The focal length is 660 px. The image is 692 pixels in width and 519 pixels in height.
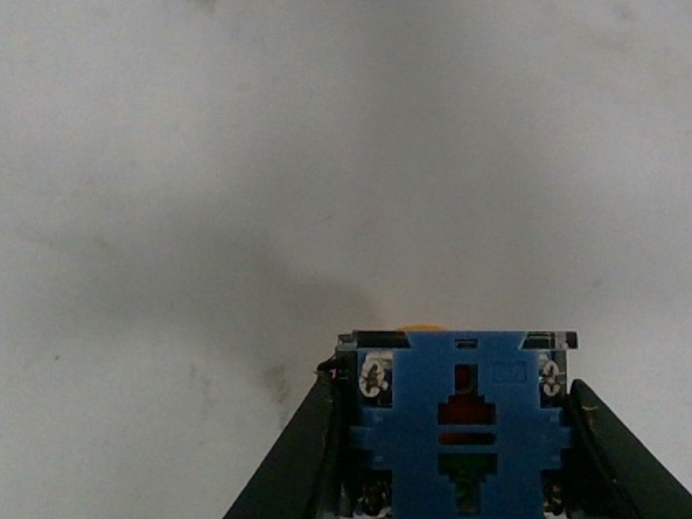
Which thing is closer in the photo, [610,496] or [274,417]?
[610,496]

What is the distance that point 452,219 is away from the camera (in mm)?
191

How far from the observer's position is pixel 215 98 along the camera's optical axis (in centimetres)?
19.4

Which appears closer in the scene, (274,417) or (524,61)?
(274,417)

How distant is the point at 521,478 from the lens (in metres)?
0.087

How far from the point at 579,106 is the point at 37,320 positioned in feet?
0.555

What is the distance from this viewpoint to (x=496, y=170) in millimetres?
195

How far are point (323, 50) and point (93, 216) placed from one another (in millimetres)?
83

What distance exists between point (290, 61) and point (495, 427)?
142 mm

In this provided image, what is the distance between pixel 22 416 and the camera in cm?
17.5

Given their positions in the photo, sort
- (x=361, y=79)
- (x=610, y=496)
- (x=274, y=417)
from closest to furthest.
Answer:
1. (x=610, y=496)
2. (x=274, y=417)
3. (x=361, y=79)

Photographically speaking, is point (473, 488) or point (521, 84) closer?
point (473, 488)

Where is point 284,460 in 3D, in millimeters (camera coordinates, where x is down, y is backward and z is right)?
(24, -80, -7)

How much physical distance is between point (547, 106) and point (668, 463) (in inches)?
4.37

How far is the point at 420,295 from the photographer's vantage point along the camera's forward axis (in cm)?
18.7

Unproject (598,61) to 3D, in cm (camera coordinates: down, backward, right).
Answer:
(-6.3, -20.4, 8.1)

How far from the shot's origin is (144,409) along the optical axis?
17.7cm

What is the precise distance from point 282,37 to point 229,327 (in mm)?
89

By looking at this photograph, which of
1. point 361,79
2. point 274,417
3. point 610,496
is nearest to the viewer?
point 610,496

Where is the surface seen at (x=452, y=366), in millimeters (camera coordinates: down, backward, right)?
(15, -91, 15)

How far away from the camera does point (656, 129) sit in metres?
0.201

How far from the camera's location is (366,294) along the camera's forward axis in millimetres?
186

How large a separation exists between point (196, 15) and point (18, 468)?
0.443 ft
